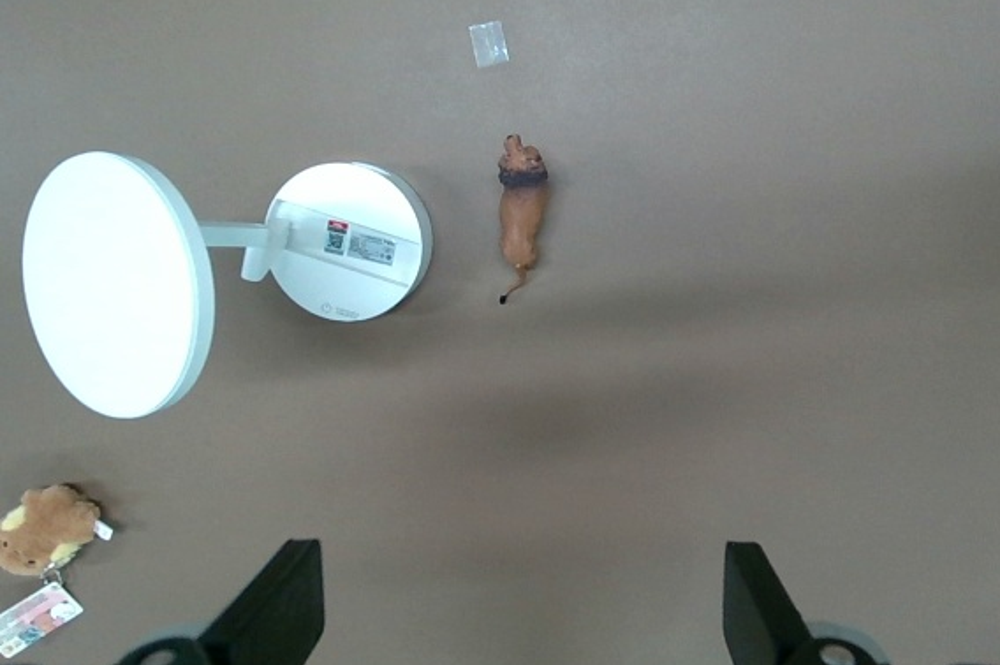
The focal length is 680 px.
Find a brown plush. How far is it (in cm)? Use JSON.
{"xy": [44, 530], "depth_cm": 55.1}
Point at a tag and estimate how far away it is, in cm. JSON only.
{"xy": [41, 613], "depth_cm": 59.6}
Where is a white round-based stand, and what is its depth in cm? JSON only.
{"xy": [118, 287], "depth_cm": 29.2}
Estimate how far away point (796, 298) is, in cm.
54.0
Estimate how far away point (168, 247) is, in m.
0.277
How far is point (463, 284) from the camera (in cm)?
54.0
